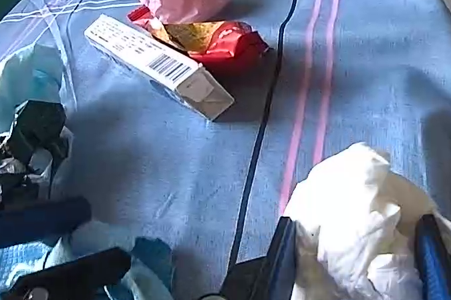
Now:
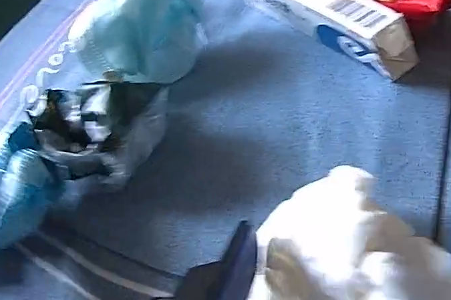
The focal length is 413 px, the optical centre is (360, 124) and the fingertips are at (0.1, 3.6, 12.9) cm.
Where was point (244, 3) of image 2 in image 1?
[107, 63]
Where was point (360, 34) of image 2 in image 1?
[169, 87]
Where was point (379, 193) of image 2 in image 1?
[191, 219]
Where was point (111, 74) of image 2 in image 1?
out of view
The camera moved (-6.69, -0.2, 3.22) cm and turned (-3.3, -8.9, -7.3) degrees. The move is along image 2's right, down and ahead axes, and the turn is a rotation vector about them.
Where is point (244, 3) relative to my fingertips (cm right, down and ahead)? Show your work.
In image 1: (107, 63)
Lens distortion: too large to triangulate
Estimated depth ≈ 27.9 cm
Right of the camera ≈ -8.3 cm
Down from the camera ≈ -8.7 cm
From the fingertips = (right, down, depth) − fingertips = (-8.3, -8.7, 27.9) − (0.1, 3.6, 12.9) = (-8.4, -12.3, 15.0) cm
Between the fingers? no
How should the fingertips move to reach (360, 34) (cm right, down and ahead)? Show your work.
In image 1: (169, 87)
Lens distortion: too large to triangulate
Estimated depth ≈ 18.5 cm
Right of the camera = (x − centre x) × depth ÷ focal length = (360 − 360) × 18.5 ÷ 413 = 0.0 cm
Down from the camera = (y − centre y) × depth ÷ focal length = (34 − 124) × 18.5 ÷ 413 = -4.0 cm
From the fingertips = (right, down, depth) − fingertips = (0.0, -4.0, 18.5) − (0.1, 3.6, 12.9) = (-0.1, -7.6, 5.6) cm
Between the fingers? no
